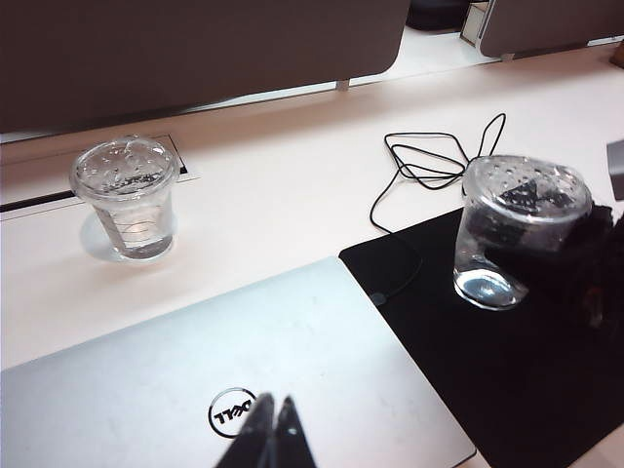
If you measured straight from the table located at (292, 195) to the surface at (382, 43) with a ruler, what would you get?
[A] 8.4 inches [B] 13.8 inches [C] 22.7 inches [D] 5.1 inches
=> B
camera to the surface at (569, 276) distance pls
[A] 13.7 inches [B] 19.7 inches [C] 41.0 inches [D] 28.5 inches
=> A
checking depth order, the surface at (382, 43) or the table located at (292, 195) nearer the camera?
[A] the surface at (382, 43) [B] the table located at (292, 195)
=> B
